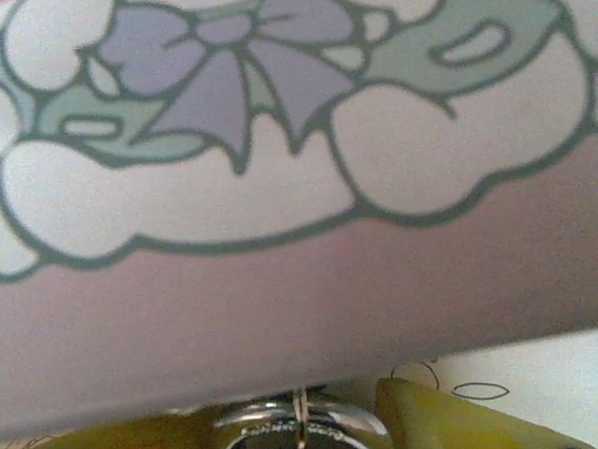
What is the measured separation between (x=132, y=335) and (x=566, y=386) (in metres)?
0.091

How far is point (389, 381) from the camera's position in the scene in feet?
0.286

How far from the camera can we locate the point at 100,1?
0.048m

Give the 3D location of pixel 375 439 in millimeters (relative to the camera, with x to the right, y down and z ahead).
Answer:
(11, 31, 65)

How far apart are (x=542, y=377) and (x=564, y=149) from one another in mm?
69

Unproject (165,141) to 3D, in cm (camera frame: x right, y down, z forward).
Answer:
(-1.3, -0.8, 4.4)

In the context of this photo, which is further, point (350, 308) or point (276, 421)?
point (276, 421)

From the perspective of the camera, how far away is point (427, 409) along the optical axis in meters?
0.076

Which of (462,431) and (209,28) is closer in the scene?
(209,28)

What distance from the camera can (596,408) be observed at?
9.2 centimetres

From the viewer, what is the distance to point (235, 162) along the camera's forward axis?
0.141ft

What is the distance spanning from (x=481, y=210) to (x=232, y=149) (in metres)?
0.024

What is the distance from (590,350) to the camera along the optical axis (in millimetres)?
95

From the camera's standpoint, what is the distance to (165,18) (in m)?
0.047

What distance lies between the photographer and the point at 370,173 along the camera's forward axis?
4.3cm

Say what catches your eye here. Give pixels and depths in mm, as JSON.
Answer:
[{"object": "padlock", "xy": [267, 427], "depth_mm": 65}, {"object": "pale blue tin", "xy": [267, 189], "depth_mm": 43}]

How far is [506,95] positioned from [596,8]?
0.012 meters

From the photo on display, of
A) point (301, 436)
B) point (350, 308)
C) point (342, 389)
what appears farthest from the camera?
point (342, 389)
